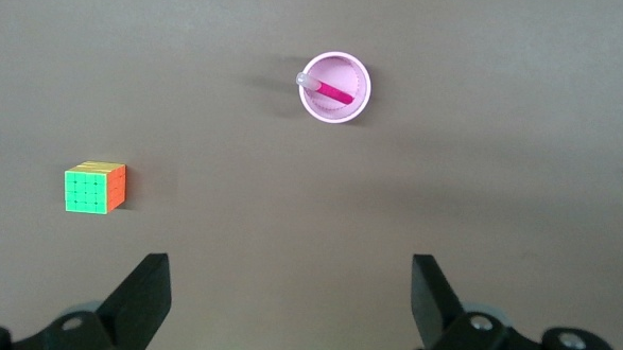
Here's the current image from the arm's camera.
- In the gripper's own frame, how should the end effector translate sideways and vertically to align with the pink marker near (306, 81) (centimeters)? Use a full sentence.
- It's 0.4 centimeters left and 8.6 centimeters up in the gripper's frame.
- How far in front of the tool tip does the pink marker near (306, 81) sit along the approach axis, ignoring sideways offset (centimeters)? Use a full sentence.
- Projected onto the approach axis, the distance from the fingertips to the pink marker near (306, 81) comes to 35.0 centimeters.
